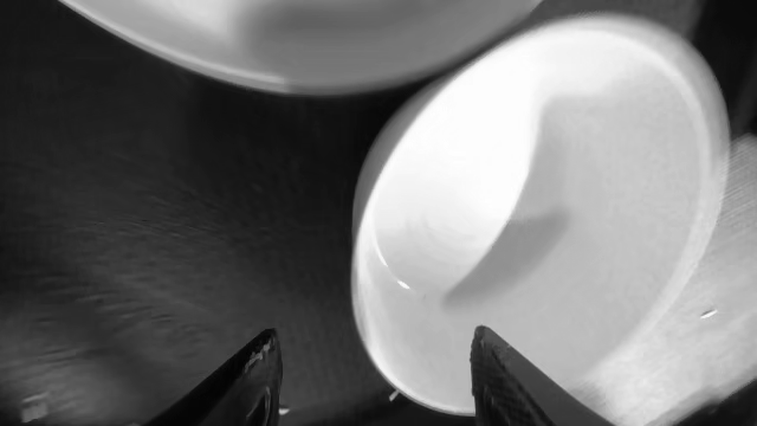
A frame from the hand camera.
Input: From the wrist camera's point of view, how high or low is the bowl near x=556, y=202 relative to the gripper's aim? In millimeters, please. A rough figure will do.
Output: up: 8
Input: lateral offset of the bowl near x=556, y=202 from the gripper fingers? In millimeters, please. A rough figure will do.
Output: right: 72
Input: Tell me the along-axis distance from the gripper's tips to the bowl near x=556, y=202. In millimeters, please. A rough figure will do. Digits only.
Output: 69
